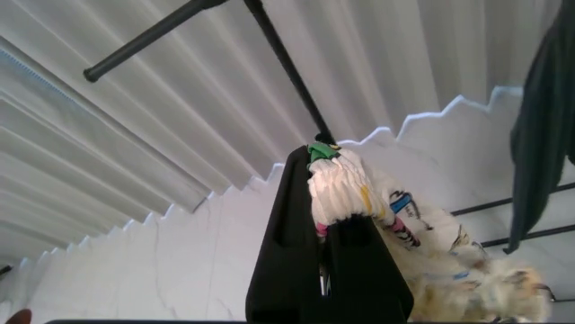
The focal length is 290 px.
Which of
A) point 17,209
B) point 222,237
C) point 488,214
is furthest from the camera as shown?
point 17,209

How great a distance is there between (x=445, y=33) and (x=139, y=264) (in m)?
2.072

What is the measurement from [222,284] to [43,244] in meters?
1.837

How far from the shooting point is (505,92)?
4.334 feet

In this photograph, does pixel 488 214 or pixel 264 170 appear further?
pixel 264 170

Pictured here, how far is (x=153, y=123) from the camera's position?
56.09 inches

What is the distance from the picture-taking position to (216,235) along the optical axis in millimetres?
1688

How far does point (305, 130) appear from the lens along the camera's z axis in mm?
1527

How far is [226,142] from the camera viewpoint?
1535 mm

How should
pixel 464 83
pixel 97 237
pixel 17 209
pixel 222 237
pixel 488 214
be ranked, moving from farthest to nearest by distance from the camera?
pixel 97 237, pixel 17 209, pixel 222 237, pixel 464 83, pixel 488 214

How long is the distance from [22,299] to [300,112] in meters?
2.621

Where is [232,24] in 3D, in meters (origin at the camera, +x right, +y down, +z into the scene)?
(-0.200, -0.531, 1.099)

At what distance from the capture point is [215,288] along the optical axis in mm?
1488

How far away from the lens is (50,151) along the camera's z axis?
152.0 cm

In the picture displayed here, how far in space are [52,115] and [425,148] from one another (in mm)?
1733

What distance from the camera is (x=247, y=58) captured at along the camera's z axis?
121.2 cm

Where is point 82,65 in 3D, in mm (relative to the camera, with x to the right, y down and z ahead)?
(-835, -410, 1185)

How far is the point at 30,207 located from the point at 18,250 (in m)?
0.809

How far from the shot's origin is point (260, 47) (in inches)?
46.56

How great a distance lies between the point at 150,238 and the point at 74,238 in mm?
831

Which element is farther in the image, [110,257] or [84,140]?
[110,257]

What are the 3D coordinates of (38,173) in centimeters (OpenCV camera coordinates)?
(-141.7, 4.9, 165.3)

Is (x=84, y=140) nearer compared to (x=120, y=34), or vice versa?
(x=120, y=34)
